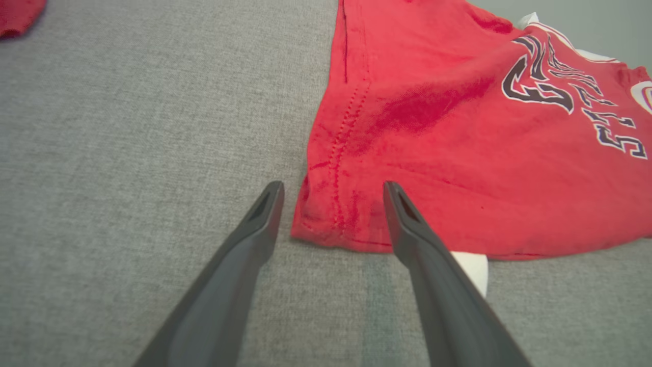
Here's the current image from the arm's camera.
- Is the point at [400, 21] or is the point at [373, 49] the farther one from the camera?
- the point at [400, 21]
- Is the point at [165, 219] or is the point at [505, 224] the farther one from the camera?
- the point at [505, 224]
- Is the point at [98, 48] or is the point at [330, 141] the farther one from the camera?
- the point at [98, 48]
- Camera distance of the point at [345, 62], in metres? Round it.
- about 0.17 m
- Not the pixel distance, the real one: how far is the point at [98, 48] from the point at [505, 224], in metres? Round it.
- about 0.24 m
